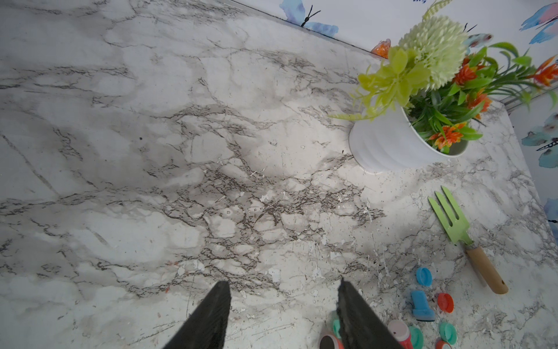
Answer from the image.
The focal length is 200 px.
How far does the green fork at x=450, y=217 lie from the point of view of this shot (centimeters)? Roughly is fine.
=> 37
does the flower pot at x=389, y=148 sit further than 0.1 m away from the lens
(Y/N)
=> Y.
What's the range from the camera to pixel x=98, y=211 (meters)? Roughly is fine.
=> 0.20
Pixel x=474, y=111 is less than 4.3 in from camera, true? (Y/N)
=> N.
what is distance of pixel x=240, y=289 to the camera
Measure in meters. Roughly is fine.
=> 0.22
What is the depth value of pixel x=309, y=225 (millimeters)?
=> 273
